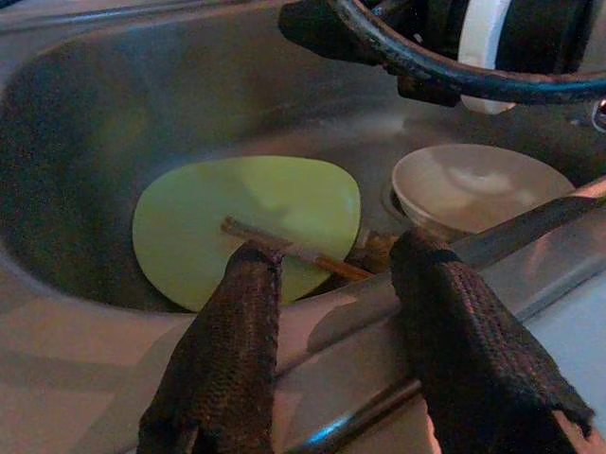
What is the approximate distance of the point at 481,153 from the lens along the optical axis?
16.30 inches

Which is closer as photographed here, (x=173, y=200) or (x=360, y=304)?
(x=360, y=304)

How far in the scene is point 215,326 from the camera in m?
0.067

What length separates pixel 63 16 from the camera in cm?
33.0

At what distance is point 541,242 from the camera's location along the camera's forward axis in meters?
0.133

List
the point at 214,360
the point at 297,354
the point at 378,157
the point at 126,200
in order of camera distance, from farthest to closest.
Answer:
the point at 378,157, the point at 126,200, the point at 297,354, the point at 214,360

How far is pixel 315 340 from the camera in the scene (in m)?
0.096

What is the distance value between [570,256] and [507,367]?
89 mm

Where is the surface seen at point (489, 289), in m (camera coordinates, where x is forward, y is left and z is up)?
(0.073, -0.035, -0.011)

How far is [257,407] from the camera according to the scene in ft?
0.202

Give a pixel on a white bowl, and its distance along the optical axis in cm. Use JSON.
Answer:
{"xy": [472, 184], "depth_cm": 40.0}

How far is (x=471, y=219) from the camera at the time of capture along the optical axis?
0.371 meters

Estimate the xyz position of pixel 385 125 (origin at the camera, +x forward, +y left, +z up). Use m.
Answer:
(0.492, -0.104, 0.137)

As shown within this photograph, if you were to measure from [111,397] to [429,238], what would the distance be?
0.264 ft

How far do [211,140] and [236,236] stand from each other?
0.135 metres

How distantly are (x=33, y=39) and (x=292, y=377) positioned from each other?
34.9 cm

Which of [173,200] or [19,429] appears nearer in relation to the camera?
[19,429]

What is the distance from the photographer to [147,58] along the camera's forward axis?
1.132ft

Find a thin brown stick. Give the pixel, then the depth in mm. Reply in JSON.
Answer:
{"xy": [293, 250], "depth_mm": 347}
